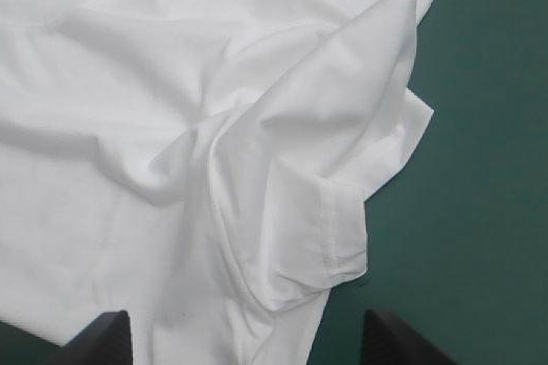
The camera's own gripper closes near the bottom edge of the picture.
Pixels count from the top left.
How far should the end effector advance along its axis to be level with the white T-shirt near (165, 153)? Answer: about 8.1 inches
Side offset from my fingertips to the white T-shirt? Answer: left by 1.8 inches
